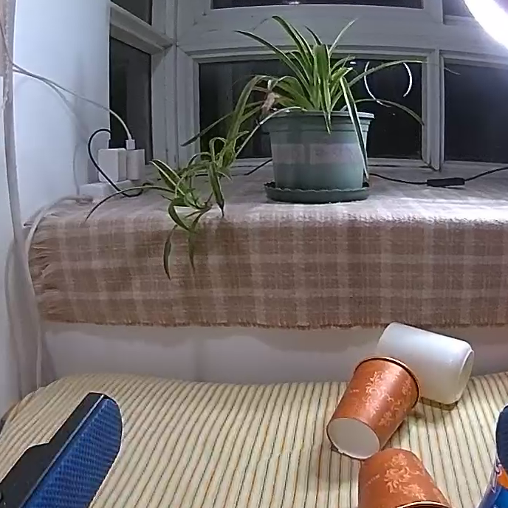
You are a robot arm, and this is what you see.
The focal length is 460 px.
(1) Is the orange patterned cup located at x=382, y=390 lost if only the left half of the frame is kept?
Solution: yes
(2) If the orange patterned cup slid sideways at a constant speed, which way, right or left, would get it out of the photo sooner?
Solution: right
